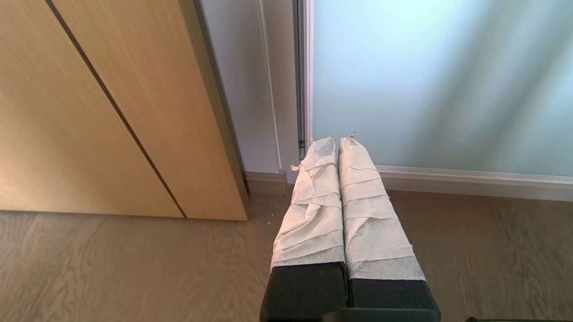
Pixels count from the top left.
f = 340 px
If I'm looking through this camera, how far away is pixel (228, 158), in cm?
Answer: about 62.1 centimeters
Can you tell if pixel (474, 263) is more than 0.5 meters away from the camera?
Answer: yes
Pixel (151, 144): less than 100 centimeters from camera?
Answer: yes
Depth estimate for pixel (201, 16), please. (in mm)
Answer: about 449 millimeters
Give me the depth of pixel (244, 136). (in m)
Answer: about 0.738 meters
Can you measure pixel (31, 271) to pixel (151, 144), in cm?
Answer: about 48.8 centimeters
